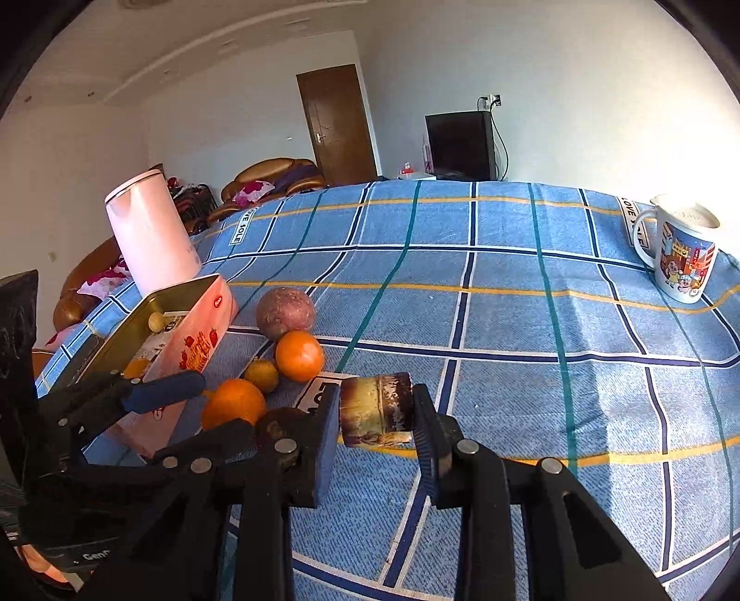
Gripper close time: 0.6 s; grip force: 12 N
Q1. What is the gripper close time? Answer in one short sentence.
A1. The gripper close time is 0.6 s.

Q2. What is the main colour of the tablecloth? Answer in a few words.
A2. Mostly blue

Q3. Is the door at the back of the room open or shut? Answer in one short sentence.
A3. The door is shut.

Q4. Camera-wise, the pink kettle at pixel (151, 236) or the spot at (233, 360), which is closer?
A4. The spot at (233, 360).

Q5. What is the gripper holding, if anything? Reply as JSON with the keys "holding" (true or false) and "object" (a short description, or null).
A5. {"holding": true, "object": "short piece with a dark, mottled brown and yellowish surface"}

